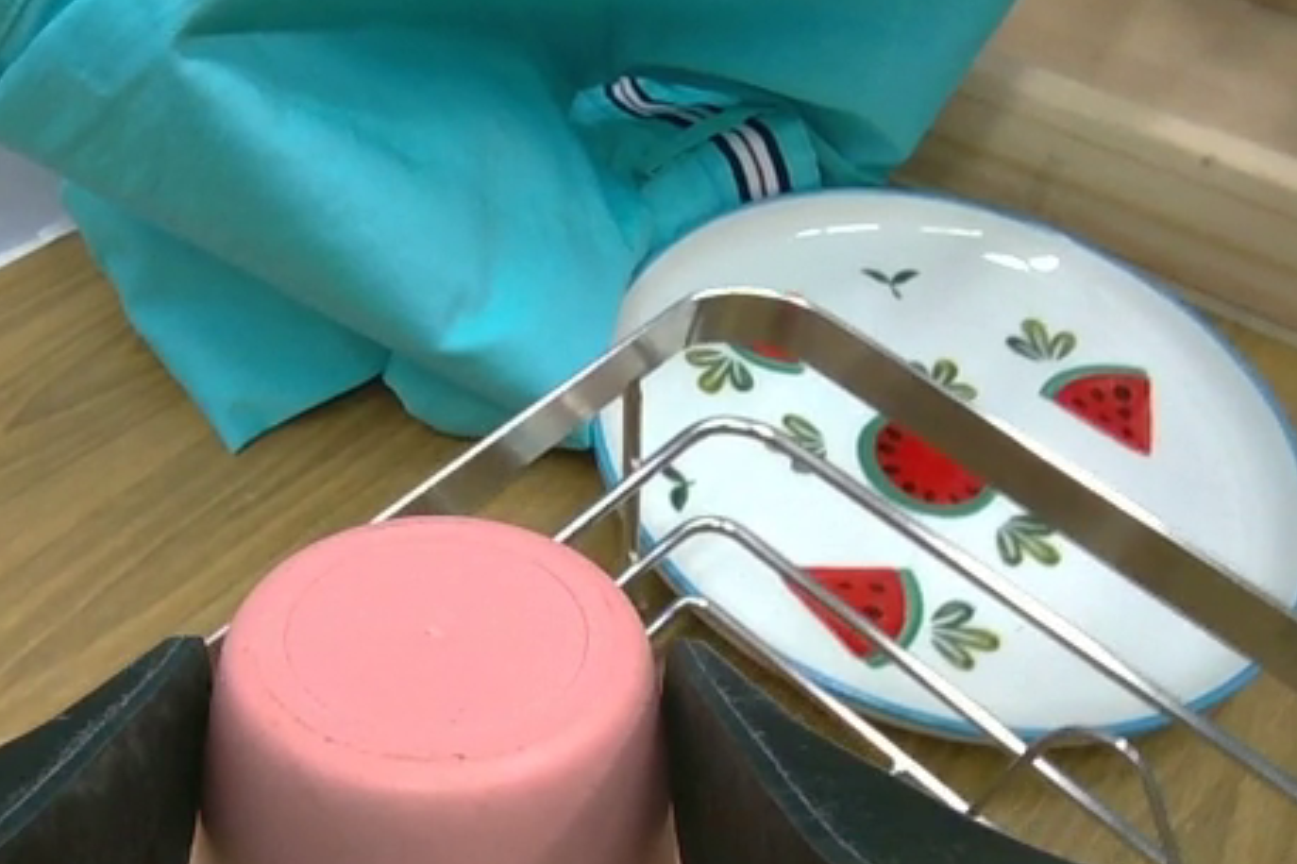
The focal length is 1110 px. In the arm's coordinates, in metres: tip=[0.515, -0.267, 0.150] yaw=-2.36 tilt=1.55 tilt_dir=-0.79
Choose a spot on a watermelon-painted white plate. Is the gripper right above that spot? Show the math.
Watermelon-painted white plate: at (1037, 330)
Where the gripper would land: (441, 668)
Error right in the image ≈ 0.187 m
Error up in the image ≈ 0.199 m
Image right, in the arm's axes = (cos(yaw), sin(yaw)) = (cos(-2.36), sin(-2.36)) = (-0.710, -0.704)
Image up, in the arm's axes = (-sin(yaw), cos(yaw)) = (0.704, -0.710)
Move = error right × image right + error up × image up = 0.187 × (-0.710, -0.704) + 0.199 × (0.704, -0.710) = (0.007, -0.273) m
Target = tip + move = (0.515, -0.267) + (0.007, -0.273) = (0.522, -0.540) m
Length of the move = √(0.007² + (-0.273)²) = 0.273 m
Lined up (within 0.02 m)? 0.273 ≥ 0.02, so no
